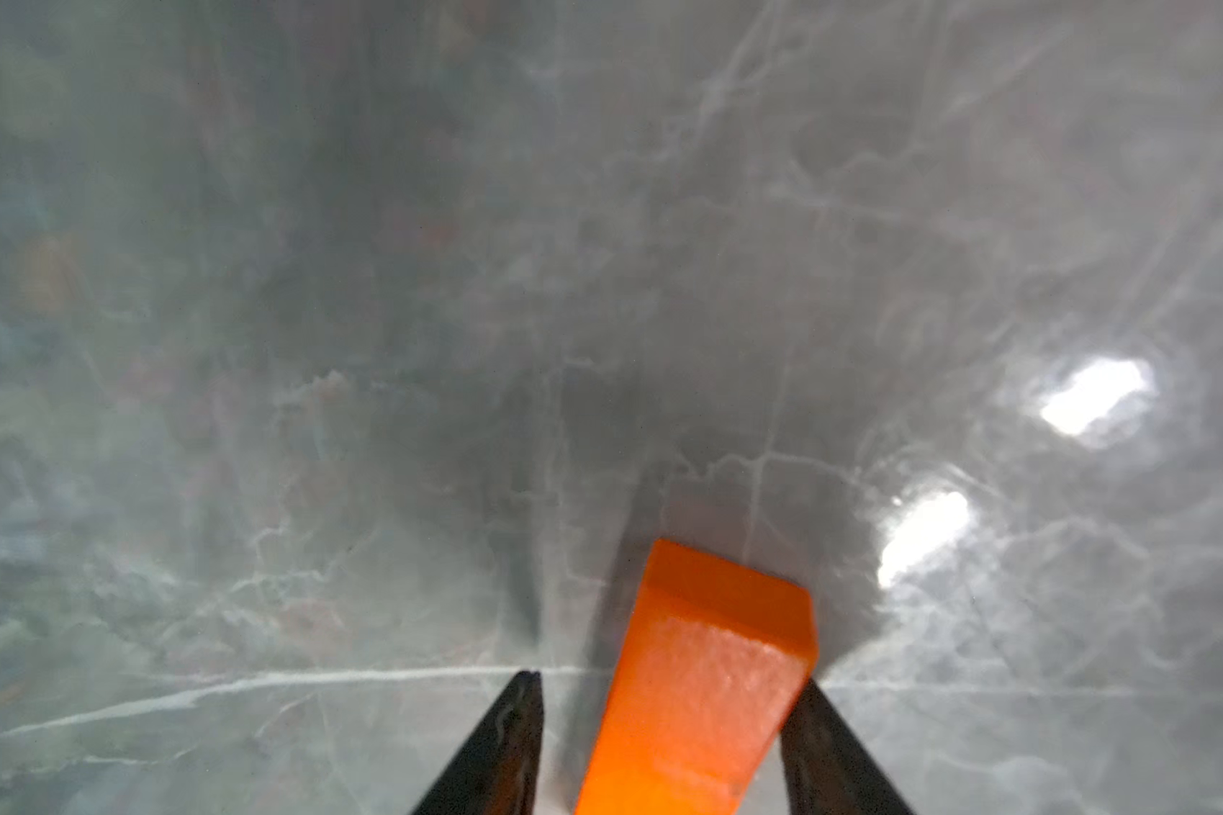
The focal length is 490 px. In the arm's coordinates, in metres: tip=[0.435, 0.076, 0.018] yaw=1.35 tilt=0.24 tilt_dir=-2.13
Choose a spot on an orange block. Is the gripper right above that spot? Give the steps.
Orange block: at (687, 710)
Where the gripper would land: (641, 701)
Offset right in the picture ≈ 0.010 m
Offset up in the picture ≈ 0.010 m
Picture right, in the arm's axes = (cos(yaw), sin(yaw)) = (cos(1.35), sin(1.35)) = (0.219, 0.976)
Picture up, in the arm's axes = (-sin(yaw), cos(yaw)) = (-0.976, 0.219)
Move = offset right · picture right + offset up · picture up = 0.010 · (0.219, 0.976) + 0.010 · (-0.976, 0.219) = (-0.008, 0.012) m
New position = tip + move = (0.435, 0.076) + (-0.008, 0.012) = (0.427, 0.088) m
Distance to move = √((-0.008)² + 0.012²) = 0.014 m
Lined up (within 0.02 m)? 0.014 < 0.02, so yes
